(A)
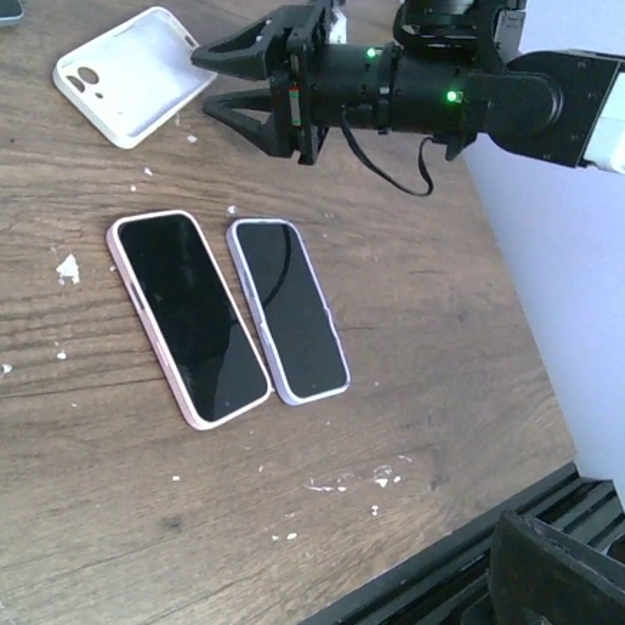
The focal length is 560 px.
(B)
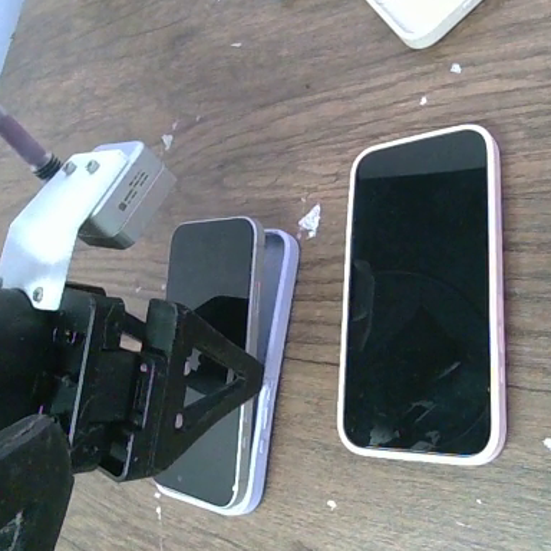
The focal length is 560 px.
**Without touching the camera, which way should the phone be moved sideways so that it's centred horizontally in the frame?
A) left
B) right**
A

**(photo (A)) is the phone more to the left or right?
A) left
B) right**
A

